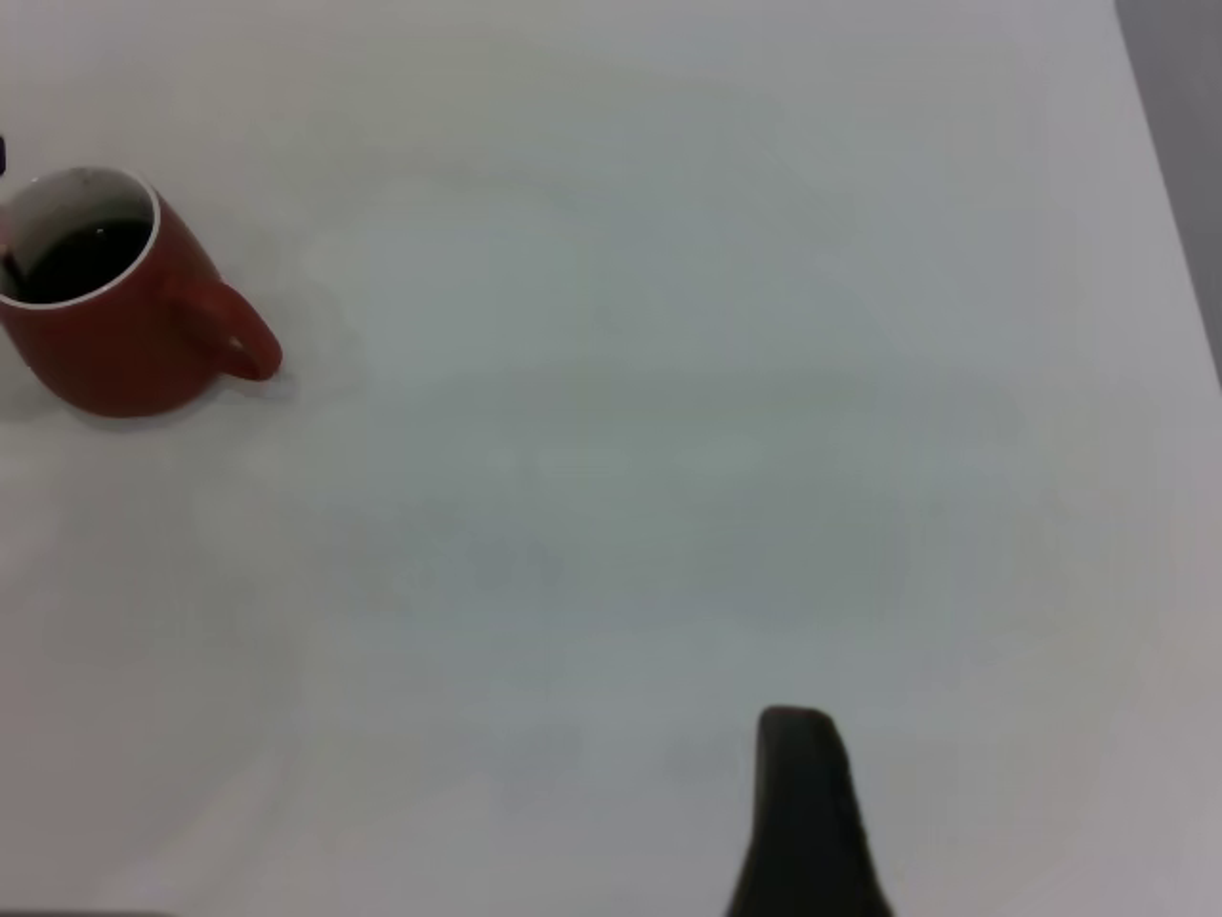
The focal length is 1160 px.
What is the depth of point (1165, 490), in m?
0.537
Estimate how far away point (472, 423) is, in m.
0.562
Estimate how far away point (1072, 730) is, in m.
0.483
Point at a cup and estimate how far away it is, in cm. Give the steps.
Position in the image: (98, 354)
Endpoints: (35, 373), (196, 241)
Span in pixels = √((196 - 35)² + (373 - 241)²) = 208 px
Actual span ≈ 9.7 cm
Distance from the camera = focal length · actual span / span in pixels = 1160 · 9.7 / 208 = 54.1 cm
